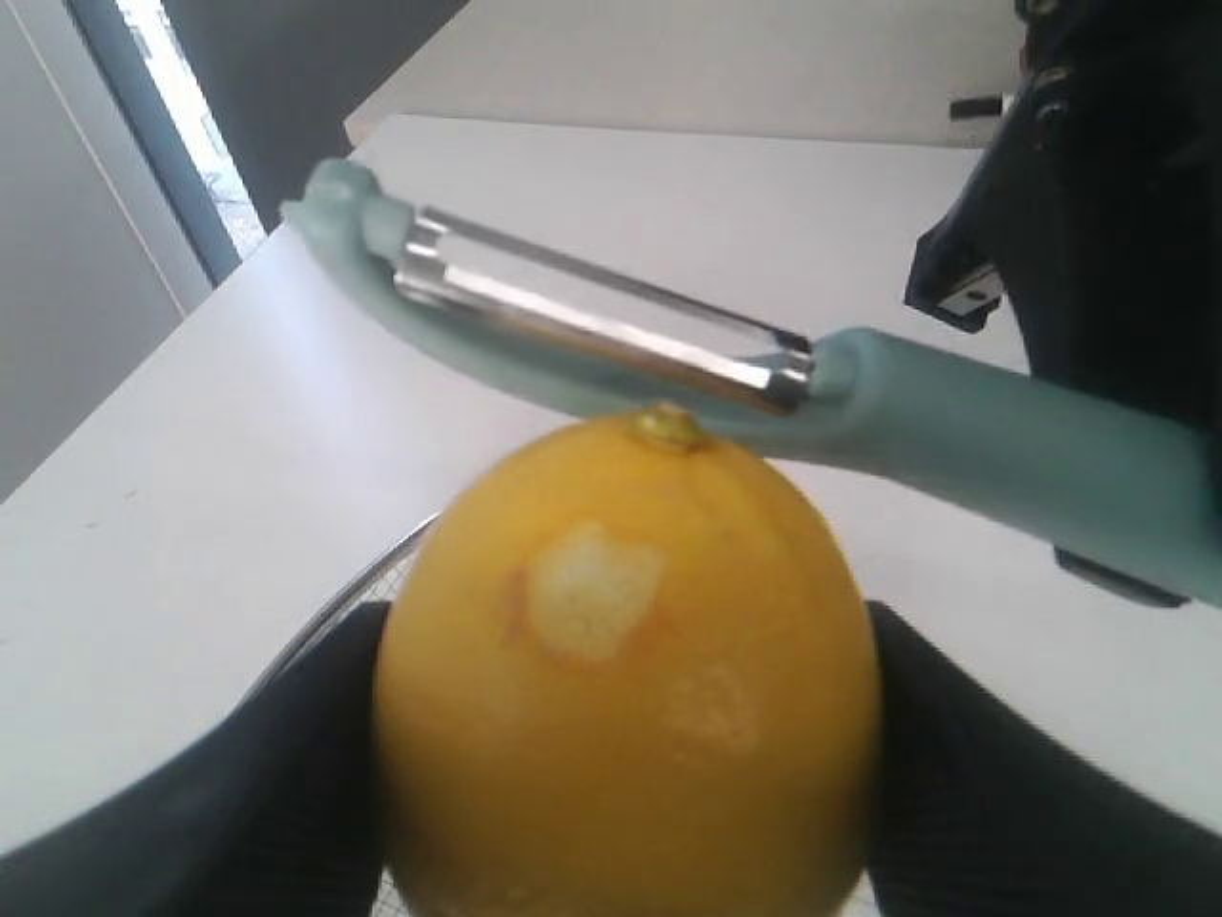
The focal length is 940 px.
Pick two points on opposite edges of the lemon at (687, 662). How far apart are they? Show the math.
True size ≈ 5.0 cm
Edge pixels: (379, 662), (875, 662)
Apparent size = 875 − 379 = 496 px
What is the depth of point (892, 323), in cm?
52.9
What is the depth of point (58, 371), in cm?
72.2
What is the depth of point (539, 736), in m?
0.08
